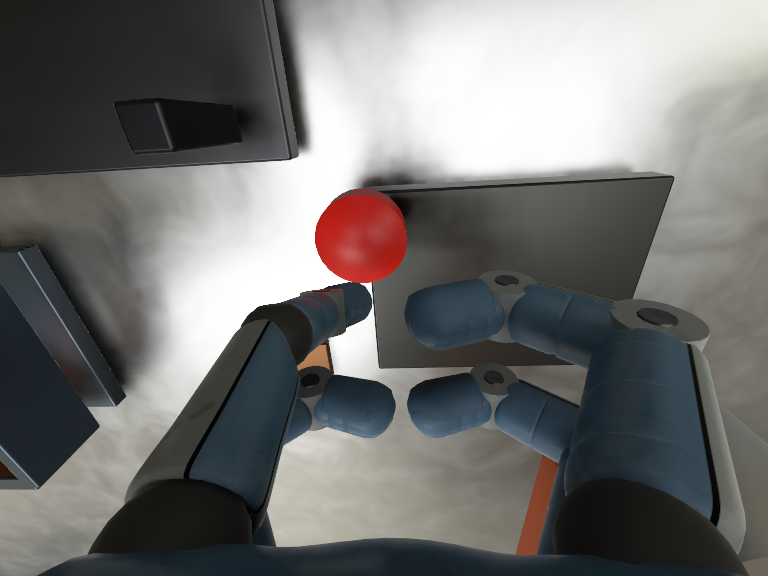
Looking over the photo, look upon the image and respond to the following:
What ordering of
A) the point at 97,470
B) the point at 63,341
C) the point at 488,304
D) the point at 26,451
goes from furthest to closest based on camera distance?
the point at 97,470 > the point at 63,341 > the point at 26,451 > the point at 488,304

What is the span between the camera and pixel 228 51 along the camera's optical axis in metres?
0.16

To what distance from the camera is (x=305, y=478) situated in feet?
1.24

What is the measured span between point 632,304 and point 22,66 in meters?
0.29

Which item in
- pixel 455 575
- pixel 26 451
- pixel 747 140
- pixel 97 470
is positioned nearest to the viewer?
pixel 455 575

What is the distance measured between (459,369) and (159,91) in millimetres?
289

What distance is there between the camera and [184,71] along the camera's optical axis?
0.17 m

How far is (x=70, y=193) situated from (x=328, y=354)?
0.22 meters

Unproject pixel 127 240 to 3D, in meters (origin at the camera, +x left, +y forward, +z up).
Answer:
(0.198, 0.244, 0.037)

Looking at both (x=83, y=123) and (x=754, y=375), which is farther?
(x=754, y=375)

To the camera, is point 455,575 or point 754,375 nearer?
point 455,575

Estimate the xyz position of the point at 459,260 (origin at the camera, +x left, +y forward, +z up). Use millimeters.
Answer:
(-50, 209, 18)

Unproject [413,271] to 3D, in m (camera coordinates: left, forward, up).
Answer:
(-0.020, 0.214, 0.011)

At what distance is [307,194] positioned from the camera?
0.731ft

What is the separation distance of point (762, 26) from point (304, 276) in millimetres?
310

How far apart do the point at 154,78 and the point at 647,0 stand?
265 millimetres

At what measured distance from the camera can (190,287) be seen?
10.30 inches

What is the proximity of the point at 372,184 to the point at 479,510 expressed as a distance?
1.352 feet

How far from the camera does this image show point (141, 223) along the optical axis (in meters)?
0.24

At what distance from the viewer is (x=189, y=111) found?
0.13 meters

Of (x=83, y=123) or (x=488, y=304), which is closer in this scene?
(x=488, y=304)

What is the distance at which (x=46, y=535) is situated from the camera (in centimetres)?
46.9

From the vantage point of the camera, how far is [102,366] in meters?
0.29
